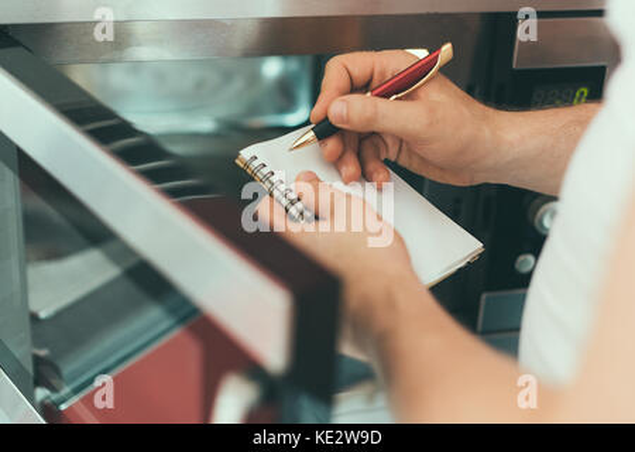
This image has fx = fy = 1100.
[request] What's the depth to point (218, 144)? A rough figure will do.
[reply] I'd estimate 909 mm.
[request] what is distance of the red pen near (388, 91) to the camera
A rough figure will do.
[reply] Its depth is about 664 mm.
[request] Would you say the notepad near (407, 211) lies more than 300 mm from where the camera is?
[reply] Yes
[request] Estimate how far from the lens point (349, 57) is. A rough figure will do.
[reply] That's 689 mm.
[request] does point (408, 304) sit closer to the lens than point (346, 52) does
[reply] Yes
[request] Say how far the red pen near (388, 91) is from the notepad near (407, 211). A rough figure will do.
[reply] Straight line: 78 mm.
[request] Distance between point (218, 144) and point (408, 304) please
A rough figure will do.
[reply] About 413 mm.
